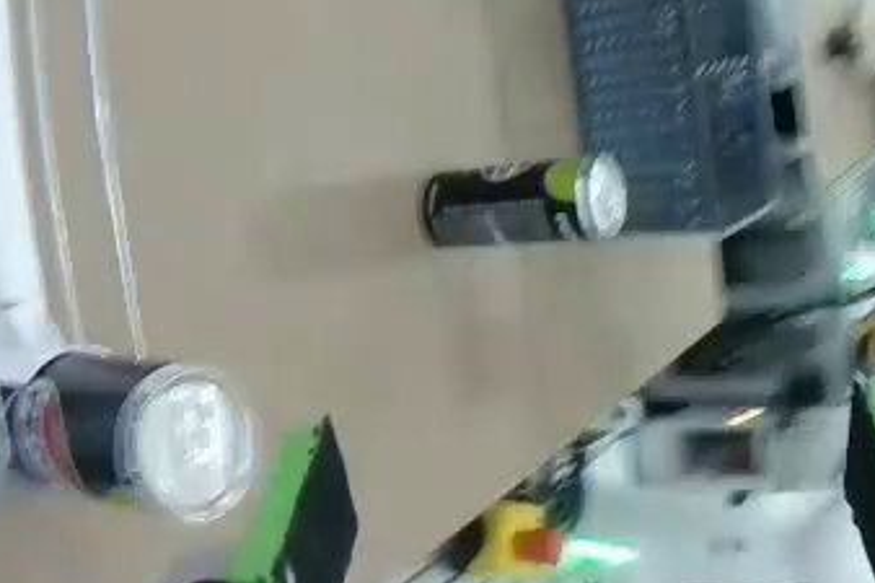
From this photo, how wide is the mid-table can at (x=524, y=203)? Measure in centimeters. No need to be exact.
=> The breadth of the mid-table can at (x=524, y=203) is about 5 centimeters.
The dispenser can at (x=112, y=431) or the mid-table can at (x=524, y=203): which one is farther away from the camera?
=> Of the dispenser can at (x=112, y=431) and the mid-table can at (x=524, y=203), the more distant from the viewpoint is the mid-table can.
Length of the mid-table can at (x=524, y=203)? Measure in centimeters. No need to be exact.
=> Measured along its longest side, the mid-table can at (x=524, y=203) is about 15 centimeters.
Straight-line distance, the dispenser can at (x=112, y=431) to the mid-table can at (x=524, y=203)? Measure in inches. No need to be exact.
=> From the dispenser can at (x=112, y=431) to the mid-table can at (x=524, y=203) it is 15 inches.
